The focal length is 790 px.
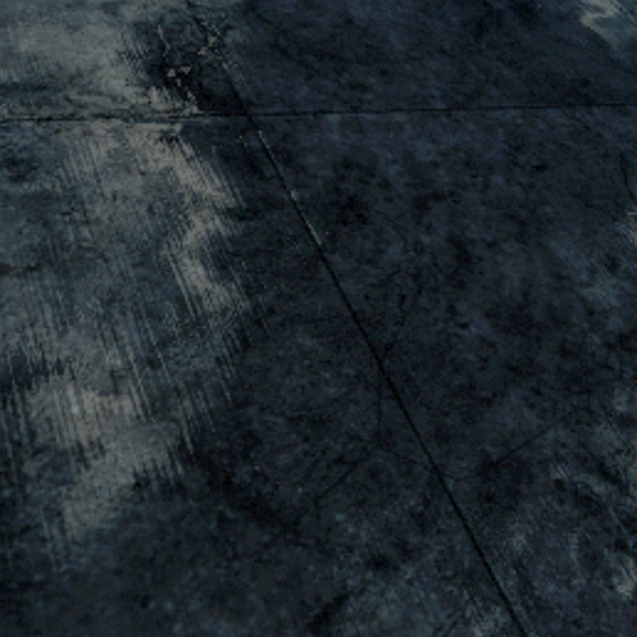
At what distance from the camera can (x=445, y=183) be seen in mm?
1402

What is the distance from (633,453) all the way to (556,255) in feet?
1.28

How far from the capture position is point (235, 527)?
36.2 inches

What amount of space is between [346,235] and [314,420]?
0.34 m

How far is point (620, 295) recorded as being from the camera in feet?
4.35

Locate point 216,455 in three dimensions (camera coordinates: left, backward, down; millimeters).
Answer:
(107, -968, 149)

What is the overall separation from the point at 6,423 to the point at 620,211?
1.12m

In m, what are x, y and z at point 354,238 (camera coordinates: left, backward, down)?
(-0.06, -1.25, -0.13)

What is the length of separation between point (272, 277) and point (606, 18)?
1539mm

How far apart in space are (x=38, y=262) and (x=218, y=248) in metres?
0.23

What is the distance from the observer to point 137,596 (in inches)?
33.8

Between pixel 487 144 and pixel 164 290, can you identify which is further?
pixel 487 144

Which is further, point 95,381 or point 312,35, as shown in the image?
point 312,35

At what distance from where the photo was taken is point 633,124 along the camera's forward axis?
1738 mm

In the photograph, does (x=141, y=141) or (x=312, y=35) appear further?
(x=312, y=35)

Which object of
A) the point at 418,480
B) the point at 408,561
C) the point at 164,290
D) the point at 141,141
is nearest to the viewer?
the point at 408,561

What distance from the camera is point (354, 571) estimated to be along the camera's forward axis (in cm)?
92

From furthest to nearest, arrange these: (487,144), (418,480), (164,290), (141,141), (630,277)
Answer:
(487,144)
(630,277)
(141,141)
(164,290)
(418,480)

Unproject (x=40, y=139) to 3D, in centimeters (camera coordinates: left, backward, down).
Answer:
(39, -122, -27)

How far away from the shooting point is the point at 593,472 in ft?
3.52

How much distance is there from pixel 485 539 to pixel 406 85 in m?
0.96

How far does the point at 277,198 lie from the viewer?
49.8 inches

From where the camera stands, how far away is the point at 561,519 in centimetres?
102
